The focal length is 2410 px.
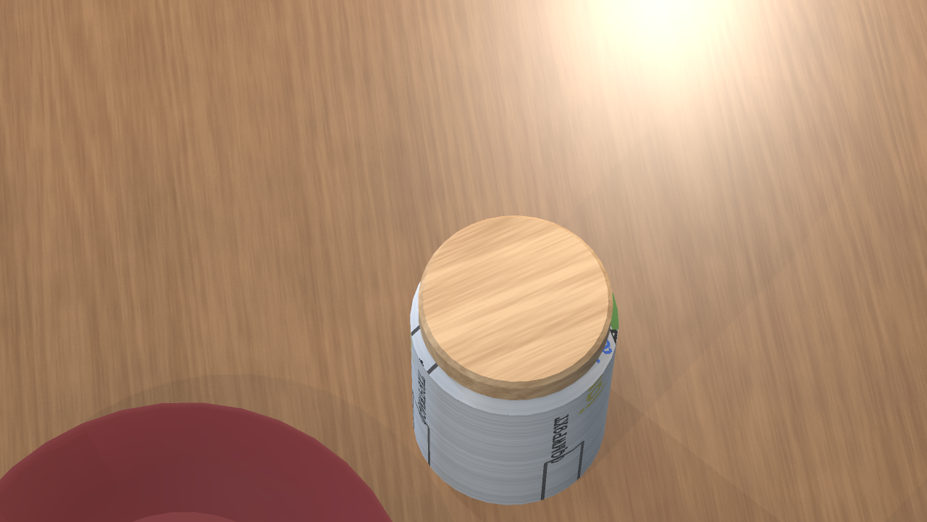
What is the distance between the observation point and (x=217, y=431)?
105.9 cm

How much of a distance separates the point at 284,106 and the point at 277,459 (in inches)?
7.63

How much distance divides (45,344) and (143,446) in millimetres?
79

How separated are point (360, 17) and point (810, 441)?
0.307 meters

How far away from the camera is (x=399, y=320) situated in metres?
1.107

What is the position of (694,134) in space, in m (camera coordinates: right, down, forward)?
(0.111, -0.061, 1.156)

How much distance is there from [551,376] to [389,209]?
199 mm

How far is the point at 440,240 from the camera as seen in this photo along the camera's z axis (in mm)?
1127

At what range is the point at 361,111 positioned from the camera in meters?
1.161

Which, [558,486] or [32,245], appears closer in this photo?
[558,486]

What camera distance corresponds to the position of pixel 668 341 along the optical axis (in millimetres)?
1103

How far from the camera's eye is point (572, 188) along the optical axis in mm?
1141

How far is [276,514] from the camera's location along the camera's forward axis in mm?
1052

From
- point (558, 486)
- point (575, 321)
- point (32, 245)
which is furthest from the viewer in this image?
point (32, 245)

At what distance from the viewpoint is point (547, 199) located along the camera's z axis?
1138mm

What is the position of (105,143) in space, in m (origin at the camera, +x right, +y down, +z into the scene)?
(-0.171, -0.056, 1.152)

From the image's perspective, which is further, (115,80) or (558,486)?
(115,80)
